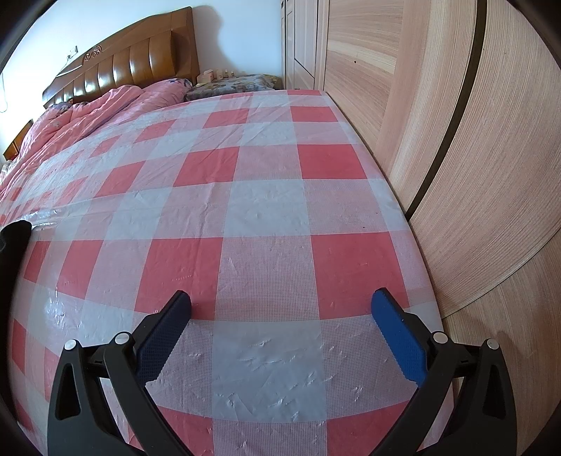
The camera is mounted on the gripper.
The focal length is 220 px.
Q: Please tell me the depth of pixel x=268, y=95 as seen from the camera.
A) 0.168m
B) 0.315m
C) 0.588m
D) 1.100m
A: B
Q: Tell me the distance between the camera and pixel x=284, y=88.
A) 0.557m
B) 1.067m
A: B
Q: What's the camera depth reading for pixel x=450, y=111?
A) 0.156m
B) 0.300m
C) 0.081m
A: C
Q: Of pixel x=291, y=356 and pixel x=150, y=247, which is a longer way from the camera?
A) pixel x=291, y=356
B) pixel x=150, y=247
A: B
